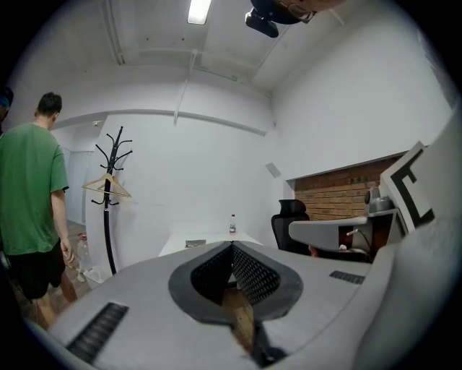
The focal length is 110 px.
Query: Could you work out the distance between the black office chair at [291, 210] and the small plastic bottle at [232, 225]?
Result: 64.5 centimeters
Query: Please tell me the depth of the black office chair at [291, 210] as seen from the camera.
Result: 105.0 centimeters
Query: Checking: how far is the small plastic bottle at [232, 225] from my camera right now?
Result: 114.0 centimeters
